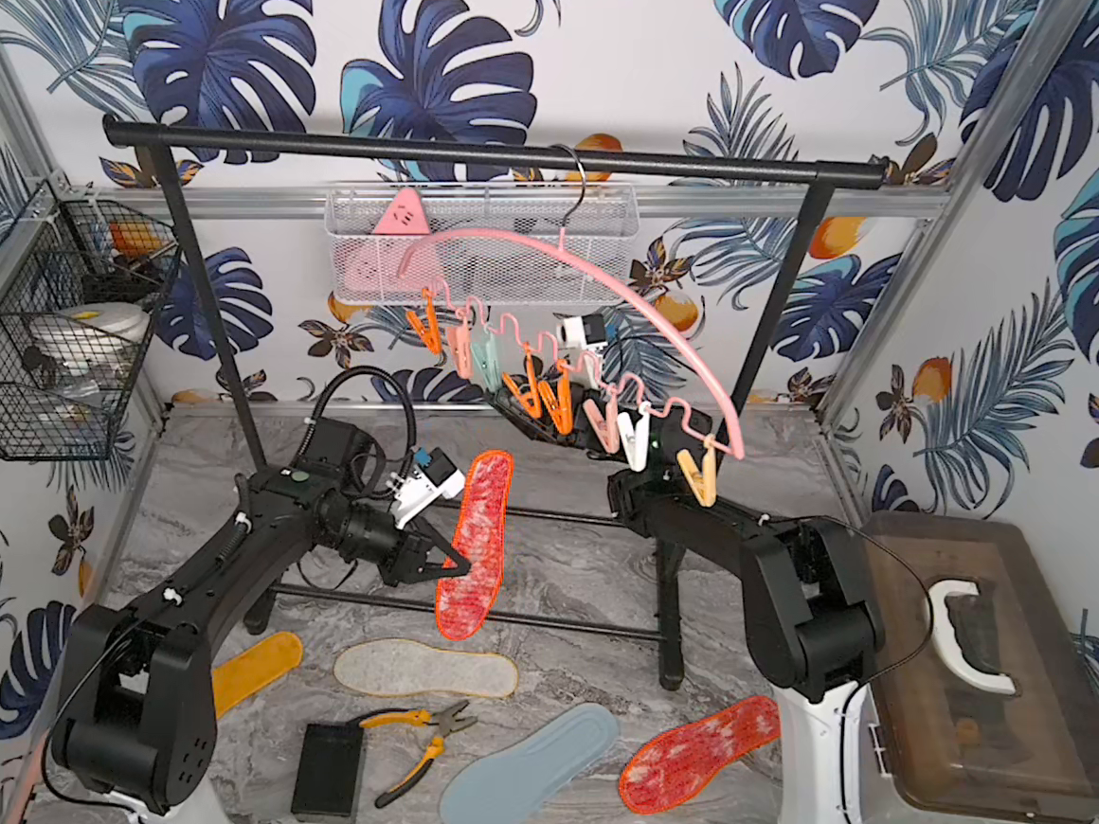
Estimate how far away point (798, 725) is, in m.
0.611
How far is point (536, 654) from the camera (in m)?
0.952
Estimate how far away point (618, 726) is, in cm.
88.4
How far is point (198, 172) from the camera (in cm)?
94.4
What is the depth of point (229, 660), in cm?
94.5
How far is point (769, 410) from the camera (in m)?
1.282
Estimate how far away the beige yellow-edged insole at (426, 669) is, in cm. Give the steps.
Real size ~ 24.5 cm
Opposite edges: (333, 666), (518, 672)
Size in the image = sqrt((518 - 333)**2 + (672 - 666)**2) = 185 px
Focal length ~ 710 px
Distance = focal length * real size / size in the image = 710 * 24.5 / 185 = 94.0 cm
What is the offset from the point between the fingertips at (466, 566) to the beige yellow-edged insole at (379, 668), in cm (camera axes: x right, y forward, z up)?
-11.3, 12.0, -14.7
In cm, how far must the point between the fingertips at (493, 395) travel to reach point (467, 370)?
4.6
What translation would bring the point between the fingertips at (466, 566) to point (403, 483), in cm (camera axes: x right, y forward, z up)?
-6.8, -5.9, 9.5
